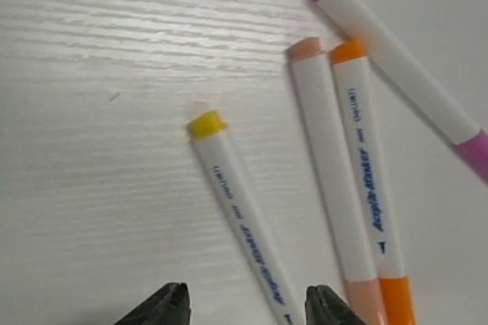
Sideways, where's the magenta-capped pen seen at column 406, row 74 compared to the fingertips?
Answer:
2.4 inches to the right
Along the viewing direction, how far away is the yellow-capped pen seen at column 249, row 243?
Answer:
approx. 7.5 inches
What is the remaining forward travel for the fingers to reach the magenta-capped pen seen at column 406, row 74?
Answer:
approx. 3.9 inches
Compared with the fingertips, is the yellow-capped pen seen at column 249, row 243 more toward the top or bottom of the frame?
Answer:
top
